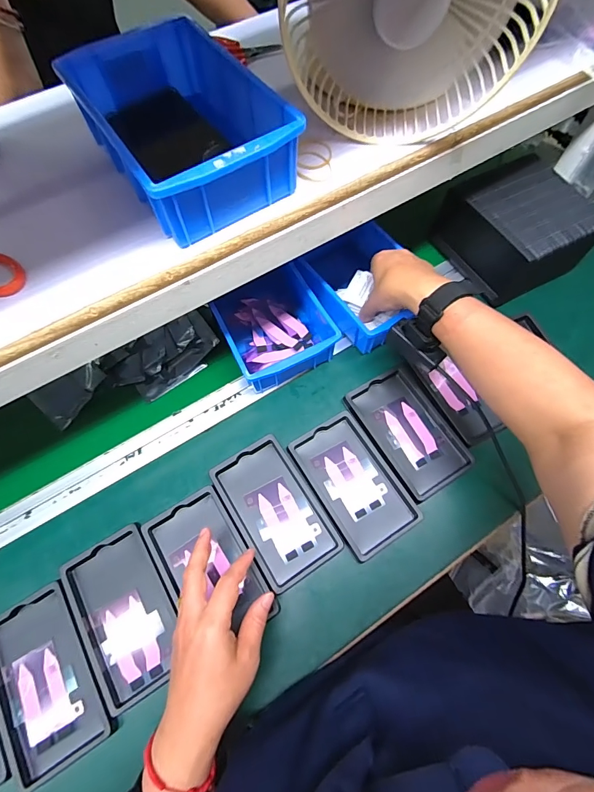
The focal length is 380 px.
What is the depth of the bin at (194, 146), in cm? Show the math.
Edges: (125, 31), (256, 212)
Physical span ≈ 19.6 cm
Span in pixels = √((256 − 125)² + (212 − 31)²) = 223 px
Depth = focal length × physical span / span in pixels = 380 × 19.6 / 223 = 33.4 cm
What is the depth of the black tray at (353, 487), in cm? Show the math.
Edges: (318, 428), (390, 540)
Physical span ≈ 16.3 cm
Span in pixels = √((390 − 318)² + (540 − 428)²) = 133 px
Depth = focal length × physical span / span in pixels = 380 × 16.3 / 133 = 46.6 cm
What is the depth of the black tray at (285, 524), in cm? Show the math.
Edges: (237, 455), (312, 570)
Physical span ≈ 16.4 cm
Span in pixels = √((312 − 237)² + (570 − 455)²) = 137 px
Depth = focal length × physical span / span in pixels = 380 × 16.4 / 137 = 45.5 cm
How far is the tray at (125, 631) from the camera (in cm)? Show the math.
Edges: (99, 543), (152, 691)
Physical span ≈ 17.1 cm
Span in pixels = √((152 − 99)² + (691 − 543)²) = 157 px
Depth = focal length × physical span / span in pixels = 380 × 17.1 / 157 = 41.4 cm
